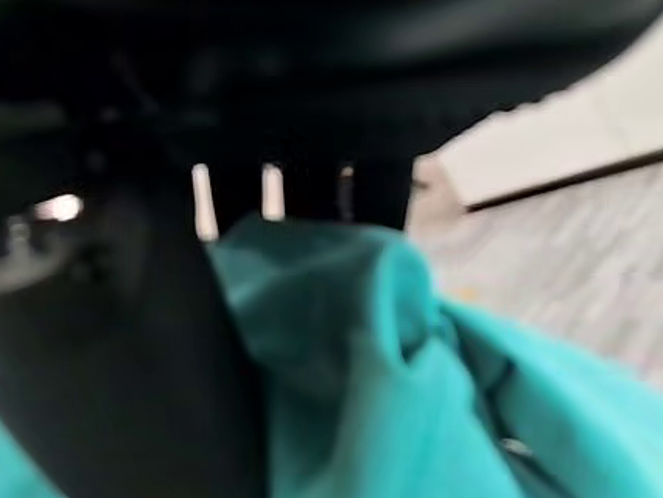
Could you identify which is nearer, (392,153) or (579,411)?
(392,153)

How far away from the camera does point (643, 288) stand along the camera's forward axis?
1.338 meters

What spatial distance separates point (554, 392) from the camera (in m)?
0.088

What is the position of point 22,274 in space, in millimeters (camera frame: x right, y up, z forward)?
(-35, -3, 51)

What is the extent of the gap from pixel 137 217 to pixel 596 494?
8.7cm

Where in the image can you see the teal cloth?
(433, 483)

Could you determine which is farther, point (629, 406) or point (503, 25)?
point (629, 406)

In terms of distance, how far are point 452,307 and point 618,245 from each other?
1.712m

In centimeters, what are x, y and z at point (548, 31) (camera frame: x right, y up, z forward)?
(2.3, 2.3, 5.2)

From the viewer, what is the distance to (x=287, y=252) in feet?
0.286

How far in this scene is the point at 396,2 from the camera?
0.046 meters

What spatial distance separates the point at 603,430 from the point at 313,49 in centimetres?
8.1

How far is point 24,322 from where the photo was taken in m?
0.053

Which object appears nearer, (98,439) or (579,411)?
(98,439)

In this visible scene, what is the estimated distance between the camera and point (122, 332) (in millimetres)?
56

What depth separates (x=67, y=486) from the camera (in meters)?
0.063

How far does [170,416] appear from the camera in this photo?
2.44 inches
